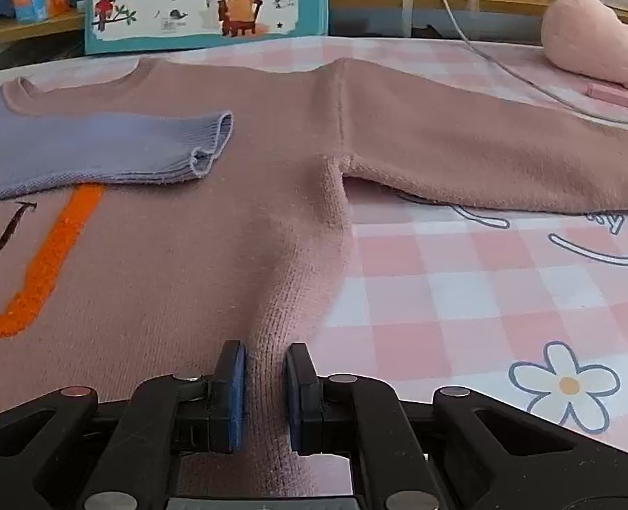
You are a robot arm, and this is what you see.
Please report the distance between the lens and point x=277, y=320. approx. 0.166 meters
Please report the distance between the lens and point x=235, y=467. approx. 0.124 meters
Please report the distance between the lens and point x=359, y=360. approx. 0.179 meters
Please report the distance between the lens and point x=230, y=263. approx. 0.207 meters
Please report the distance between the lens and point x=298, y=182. approx. 0.249 meters
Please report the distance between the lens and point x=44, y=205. approx. 0.238 meters
